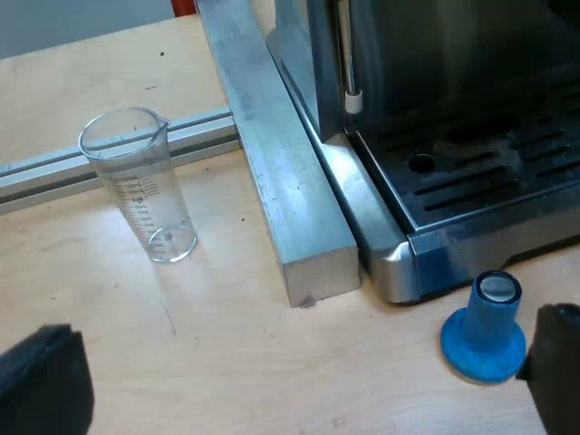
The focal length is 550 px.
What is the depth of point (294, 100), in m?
0.464
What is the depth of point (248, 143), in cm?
43.4
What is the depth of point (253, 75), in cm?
49.4
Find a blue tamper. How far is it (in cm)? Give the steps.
Pixel: (482, 337)
Edge pixels: (443, 327), (518, 327)
Size in pixels = 518 − 443 = 75 px
True size ≈ 4.5 cm
Depth = focal length × true size / size in pixels = 550 × 4.5 / 75 = 33.0 cm
